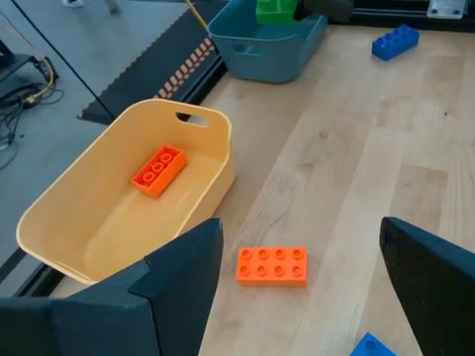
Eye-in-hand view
How far does the blue studded plastic brick at 401,40 extend at its longest (m)? Answer in a sentence.
End to end, the blue studded plastic brick at 401,40 spans about 0.071 meters.

i wonder if the orange-red block at 271,266 is wider than 0.014 meters
Yes or no?
Yes

How far does the orange-red block at 271,266 extend at its longest (m)? Answer in a sentence.
Physically, the orange-red block at 271,266 is about 0.062 meters in length.

